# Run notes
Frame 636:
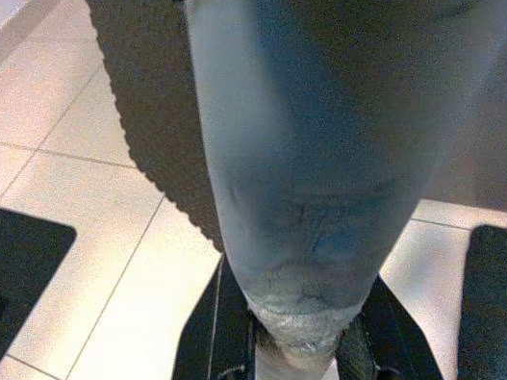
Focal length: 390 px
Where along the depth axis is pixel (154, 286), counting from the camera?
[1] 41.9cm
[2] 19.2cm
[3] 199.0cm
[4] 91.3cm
[4] 91.3cm
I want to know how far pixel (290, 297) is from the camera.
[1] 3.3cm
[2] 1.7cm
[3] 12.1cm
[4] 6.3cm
[4] 6.3cm
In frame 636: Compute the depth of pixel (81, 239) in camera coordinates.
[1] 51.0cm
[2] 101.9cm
[2] 101.9cm
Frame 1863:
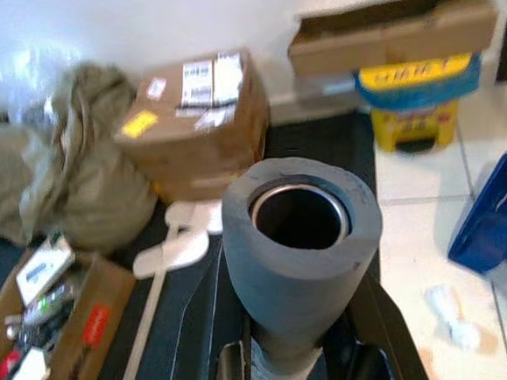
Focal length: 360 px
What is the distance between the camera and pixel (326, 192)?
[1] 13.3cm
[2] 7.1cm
[2] 7.1cm
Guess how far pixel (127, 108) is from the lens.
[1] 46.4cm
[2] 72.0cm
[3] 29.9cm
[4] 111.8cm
[4] 111.8cm
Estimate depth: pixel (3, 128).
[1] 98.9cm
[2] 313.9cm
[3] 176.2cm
[1] 98.9cm
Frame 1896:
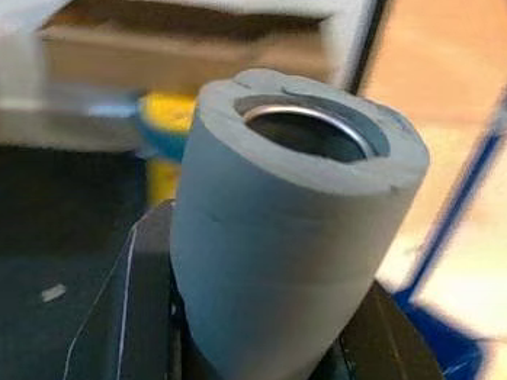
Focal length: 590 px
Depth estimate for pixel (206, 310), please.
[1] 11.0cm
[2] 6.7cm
[2] 6.7cm
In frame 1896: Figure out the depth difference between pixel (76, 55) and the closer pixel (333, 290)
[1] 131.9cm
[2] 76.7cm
[2] 76.7cm
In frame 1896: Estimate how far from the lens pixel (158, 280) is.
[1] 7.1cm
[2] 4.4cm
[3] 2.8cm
[1] 7.1cm
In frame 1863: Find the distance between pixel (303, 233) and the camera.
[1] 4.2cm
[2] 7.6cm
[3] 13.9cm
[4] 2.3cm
[2] 7.6cm
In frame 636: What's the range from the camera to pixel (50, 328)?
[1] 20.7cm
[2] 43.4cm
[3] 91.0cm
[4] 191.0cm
[3] 91.0cm
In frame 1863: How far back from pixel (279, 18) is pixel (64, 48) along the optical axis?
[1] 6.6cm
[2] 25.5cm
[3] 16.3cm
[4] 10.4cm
[3] 16.3cm
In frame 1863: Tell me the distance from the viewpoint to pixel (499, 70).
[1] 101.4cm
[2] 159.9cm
[1] 101.4cm
